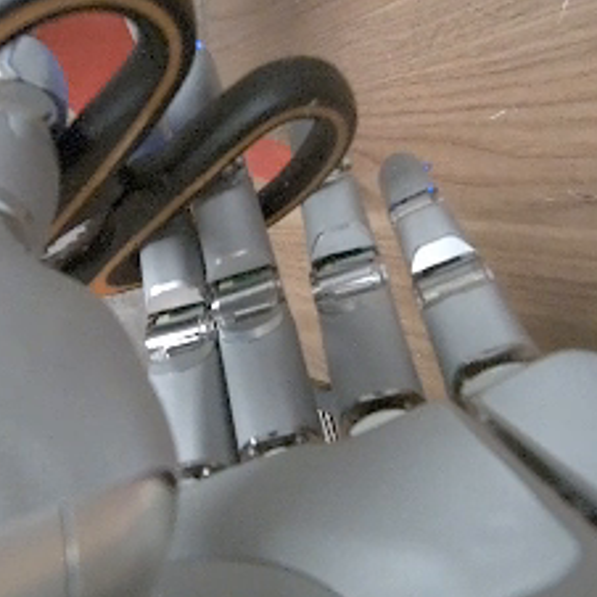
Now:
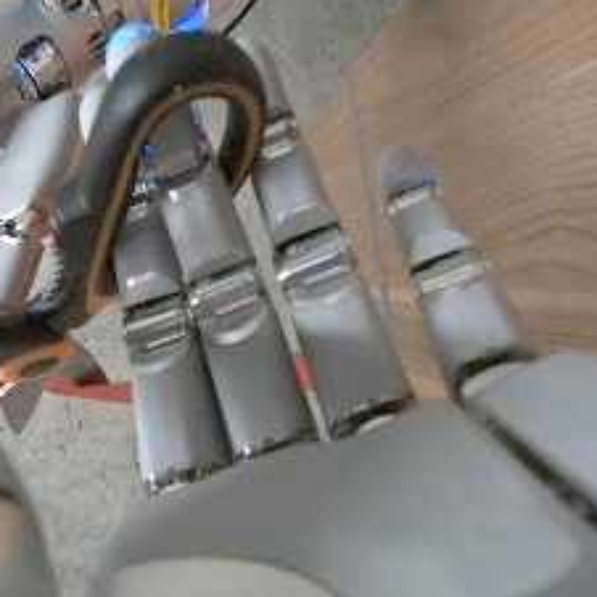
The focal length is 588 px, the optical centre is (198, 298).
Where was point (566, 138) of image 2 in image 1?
[371, 69]
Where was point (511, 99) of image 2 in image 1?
[335, 25]
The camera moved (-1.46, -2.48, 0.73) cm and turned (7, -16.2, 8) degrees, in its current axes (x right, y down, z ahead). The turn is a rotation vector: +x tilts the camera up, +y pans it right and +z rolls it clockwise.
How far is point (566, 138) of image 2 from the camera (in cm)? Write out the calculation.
Match in image 1: (371, 69)
Lens distortion: small, but non-square pixels can throw off triangulation
Depth: about 30.9 cm
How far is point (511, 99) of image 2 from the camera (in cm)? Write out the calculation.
Match in image 1: (335, 25)
Lens distortion: small, but non-square pixels can throw off triangulation
Depth: about 35.1 cm
